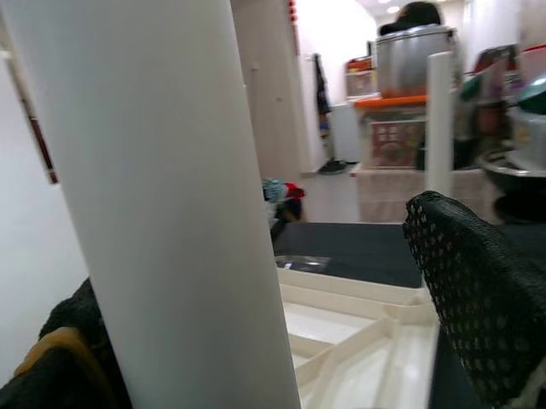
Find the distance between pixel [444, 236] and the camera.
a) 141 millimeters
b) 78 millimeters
b
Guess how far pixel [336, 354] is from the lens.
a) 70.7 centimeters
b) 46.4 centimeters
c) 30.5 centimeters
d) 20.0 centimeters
b
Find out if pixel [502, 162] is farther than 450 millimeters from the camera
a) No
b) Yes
b
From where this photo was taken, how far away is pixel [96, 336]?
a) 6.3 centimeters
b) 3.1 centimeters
a
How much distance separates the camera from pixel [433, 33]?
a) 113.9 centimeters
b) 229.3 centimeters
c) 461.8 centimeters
a
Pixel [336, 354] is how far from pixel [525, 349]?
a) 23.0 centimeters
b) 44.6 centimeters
b
